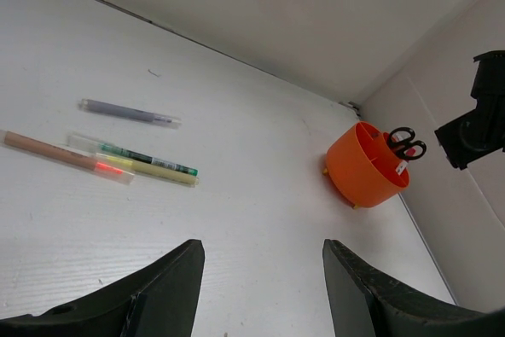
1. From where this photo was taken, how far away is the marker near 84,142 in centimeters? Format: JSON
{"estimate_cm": 34.6}
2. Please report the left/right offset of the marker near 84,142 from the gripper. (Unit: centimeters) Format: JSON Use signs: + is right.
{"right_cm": -19.3}
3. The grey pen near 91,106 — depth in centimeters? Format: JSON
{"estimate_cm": 37.1}
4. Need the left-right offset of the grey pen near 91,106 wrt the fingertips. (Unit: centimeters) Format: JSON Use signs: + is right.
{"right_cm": -19.9}
